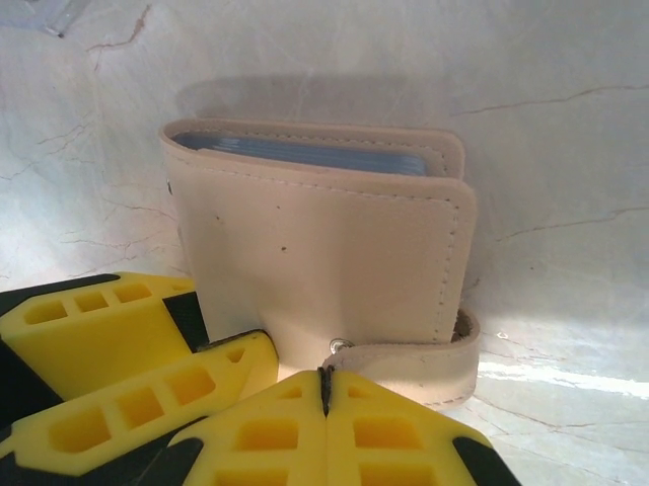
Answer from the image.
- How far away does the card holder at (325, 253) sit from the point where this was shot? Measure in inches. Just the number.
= 3.4
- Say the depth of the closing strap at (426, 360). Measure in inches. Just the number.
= 3.6
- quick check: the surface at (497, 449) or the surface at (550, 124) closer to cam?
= surface at (550, 124)
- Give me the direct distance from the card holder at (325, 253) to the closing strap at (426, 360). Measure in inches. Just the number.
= 1.3
